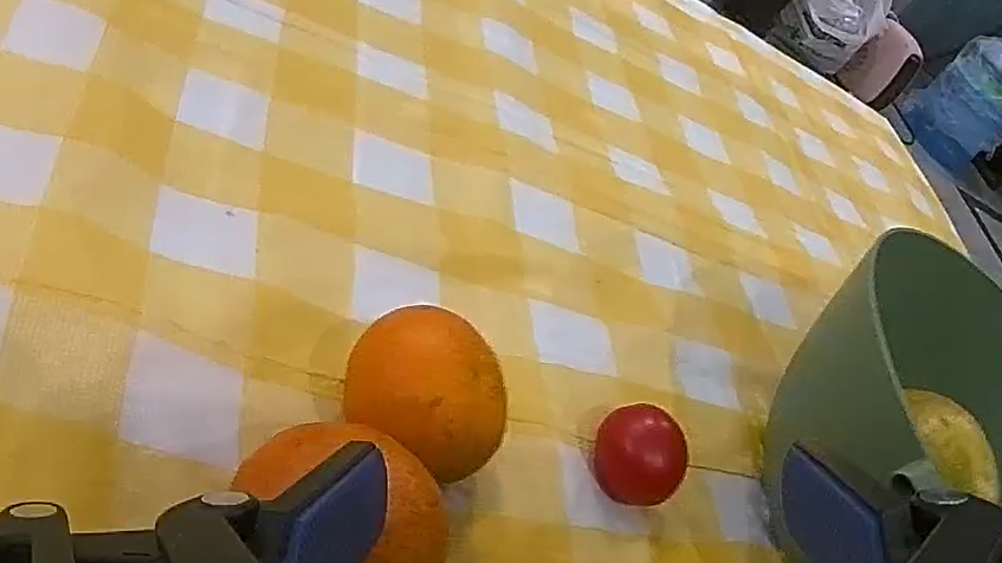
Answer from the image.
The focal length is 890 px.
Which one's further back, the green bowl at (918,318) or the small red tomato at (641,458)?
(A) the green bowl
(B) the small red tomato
A
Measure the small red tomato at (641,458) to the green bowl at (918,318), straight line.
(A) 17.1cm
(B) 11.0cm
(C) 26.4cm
A
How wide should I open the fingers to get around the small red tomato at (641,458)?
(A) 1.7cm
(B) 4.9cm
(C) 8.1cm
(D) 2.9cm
D
